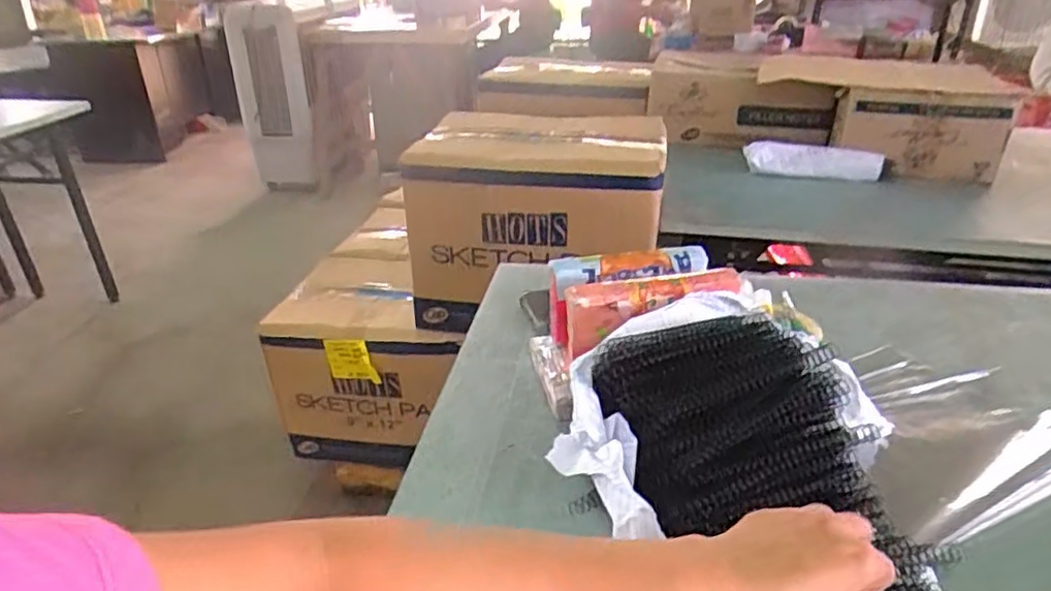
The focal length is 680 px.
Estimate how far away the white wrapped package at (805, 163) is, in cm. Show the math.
Endpoints: (743, 155), (883, 169)
Physical span ≈ 34.3 cm
Span in the image = √((883 - 743)² + (169 - 155)²) = 141 px
Depth = focal length × physical span / span in the image = 680 × 34.3 / 141 = 165.4 cm
